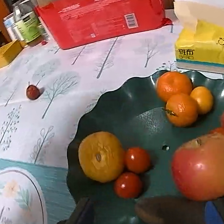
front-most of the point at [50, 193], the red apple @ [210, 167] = red apple @ [210, 167]
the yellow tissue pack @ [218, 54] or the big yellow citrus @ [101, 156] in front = big yellow citrus
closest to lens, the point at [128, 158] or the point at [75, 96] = point at [128, 158]
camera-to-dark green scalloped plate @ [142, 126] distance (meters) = 0.26
